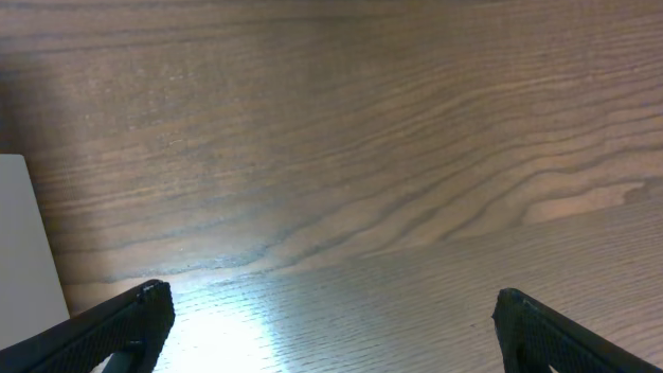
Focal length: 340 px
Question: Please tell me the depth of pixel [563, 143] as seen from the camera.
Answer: around 11.8 inches

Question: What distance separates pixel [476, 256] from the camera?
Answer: around 11.7 inches

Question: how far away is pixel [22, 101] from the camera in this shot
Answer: around 9.8 inches

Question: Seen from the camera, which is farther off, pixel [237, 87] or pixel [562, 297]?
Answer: pixel [562, 297]

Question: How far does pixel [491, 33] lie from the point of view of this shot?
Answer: around 11.2 inches

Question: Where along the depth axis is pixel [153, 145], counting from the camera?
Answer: around 10.3 inches

